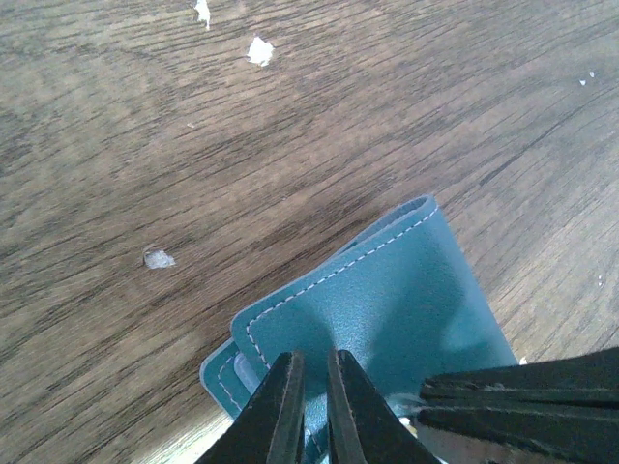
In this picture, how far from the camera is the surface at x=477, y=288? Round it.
11 cm.
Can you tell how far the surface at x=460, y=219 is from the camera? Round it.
14 cm.
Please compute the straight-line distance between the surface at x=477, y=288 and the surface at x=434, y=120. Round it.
6 cm.
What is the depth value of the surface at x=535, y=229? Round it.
16 cm.
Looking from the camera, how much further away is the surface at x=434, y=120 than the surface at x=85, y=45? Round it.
5 cm.
